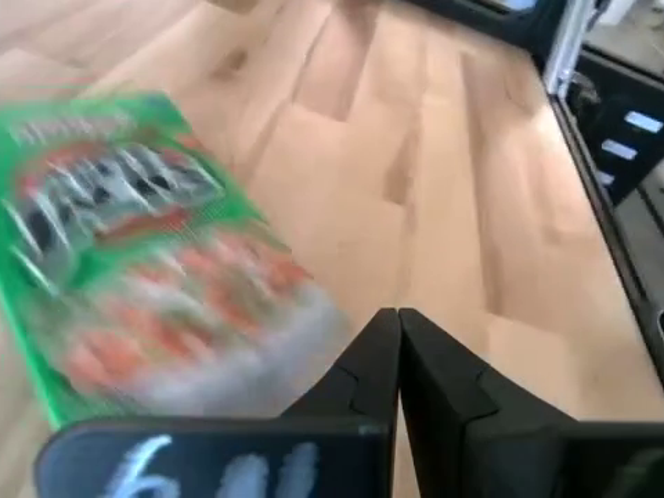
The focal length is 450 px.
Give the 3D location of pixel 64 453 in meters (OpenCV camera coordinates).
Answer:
(-0.021, 0.016, 0.036)

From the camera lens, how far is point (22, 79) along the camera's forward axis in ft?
0.752

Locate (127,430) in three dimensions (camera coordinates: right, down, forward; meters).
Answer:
(-0.016, 0.014, 0.035)

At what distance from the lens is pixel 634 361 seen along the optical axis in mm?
214

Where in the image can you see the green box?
(125, 241)

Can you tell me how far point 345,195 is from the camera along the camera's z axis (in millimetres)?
238

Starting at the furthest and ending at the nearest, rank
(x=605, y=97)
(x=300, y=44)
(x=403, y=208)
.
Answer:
(x=605, y=97) > (x=300, y=44) > (x=403, y=208)

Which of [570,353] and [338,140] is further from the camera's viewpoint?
[338,140]

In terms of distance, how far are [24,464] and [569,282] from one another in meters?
0.248

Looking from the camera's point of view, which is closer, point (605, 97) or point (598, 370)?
point (598, 370)

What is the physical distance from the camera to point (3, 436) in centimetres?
12.7

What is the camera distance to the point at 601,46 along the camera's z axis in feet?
1.798

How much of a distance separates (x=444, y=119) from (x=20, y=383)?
0.975 ft

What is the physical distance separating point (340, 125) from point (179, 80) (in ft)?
0.322

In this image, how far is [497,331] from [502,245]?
63 millimetres

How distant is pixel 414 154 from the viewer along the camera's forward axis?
286 mm

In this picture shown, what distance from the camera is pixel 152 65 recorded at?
27.0 cm

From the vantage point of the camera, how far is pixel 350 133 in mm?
281
